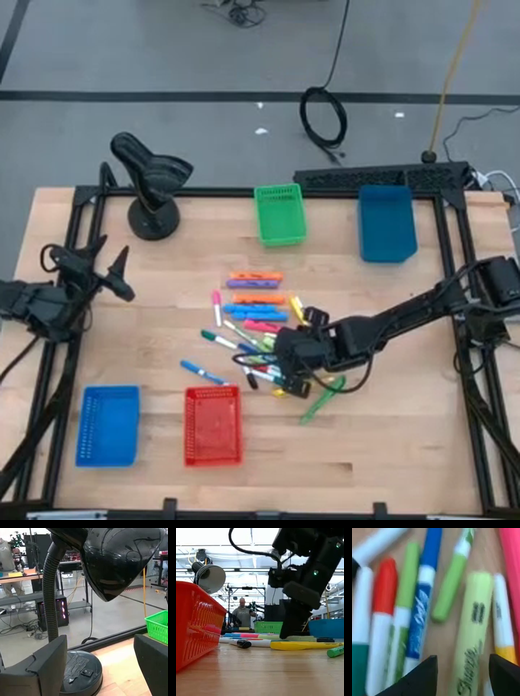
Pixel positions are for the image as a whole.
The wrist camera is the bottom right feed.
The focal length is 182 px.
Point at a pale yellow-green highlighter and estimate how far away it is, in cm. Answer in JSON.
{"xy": [469, 652], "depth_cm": 11.2}
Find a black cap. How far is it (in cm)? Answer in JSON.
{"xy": [352, 562], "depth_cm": 11.9}
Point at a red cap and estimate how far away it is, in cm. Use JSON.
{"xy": [385, 587], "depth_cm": 12.0}
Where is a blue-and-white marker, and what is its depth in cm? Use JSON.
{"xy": [423, 601], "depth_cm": 12.0}
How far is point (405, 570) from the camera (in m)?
0.123
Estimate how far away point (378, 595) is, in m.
0.119
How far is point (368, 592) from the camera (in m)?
0.119
